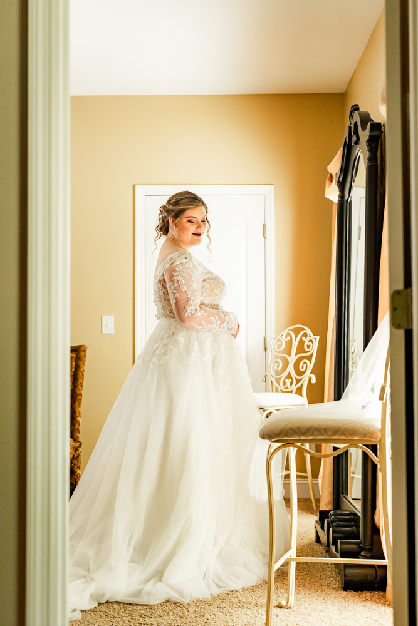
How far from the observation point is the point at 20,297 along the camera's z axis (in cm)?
92

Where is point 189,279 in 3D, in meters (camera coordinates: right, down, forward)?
(-0.09, -0.15, 2.16)

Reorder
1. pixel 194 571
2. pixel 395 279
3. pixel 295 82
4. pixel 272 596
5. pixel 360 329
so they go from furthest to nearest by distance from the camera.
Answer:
1. pixel 295 82
2. pixel 360 329
3. pixel 194 571
4. pixel 272 596
5. pixel 395 279

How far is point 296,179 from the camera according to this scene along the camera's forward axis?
3471 mm

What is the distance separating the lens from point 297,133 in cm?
348

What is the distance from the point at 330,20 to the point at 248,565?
9.28 ft

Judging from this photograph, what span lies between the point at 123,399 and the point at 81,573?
2.44 feet

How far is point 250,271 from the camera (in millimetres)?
3457

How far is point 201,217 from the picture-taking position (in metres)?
2.42

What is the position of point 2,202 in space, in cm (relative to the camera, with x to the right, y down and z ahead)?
(-41, -22, 92)

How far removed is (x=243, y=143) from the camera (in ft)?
11.4

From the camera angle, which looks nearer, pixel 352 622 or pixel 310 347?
pixel 352 622

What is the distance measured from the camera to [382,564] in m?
1.83

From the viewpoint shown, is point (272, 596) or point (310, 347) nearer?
point (272, 596)

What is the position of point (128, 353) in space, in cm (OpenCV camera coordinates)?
(-59, 30, 343)

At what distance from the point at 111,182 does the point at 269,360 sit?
1.75 m

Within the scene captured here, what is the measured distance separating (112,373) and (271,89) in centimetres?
238

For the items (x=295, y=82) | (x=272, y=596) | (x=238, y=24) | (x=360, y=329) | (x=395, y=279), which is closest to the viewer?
(x=395, y=279)

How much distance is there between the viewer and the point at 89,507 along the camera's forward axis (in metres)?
2.08

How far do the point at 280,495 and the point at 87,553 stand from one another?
84 centimetres

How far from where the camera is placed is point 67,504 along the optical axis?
0.93 meters

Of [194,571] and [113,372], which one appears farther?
[113,372]

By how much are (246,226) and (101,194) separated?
1102 millimetres
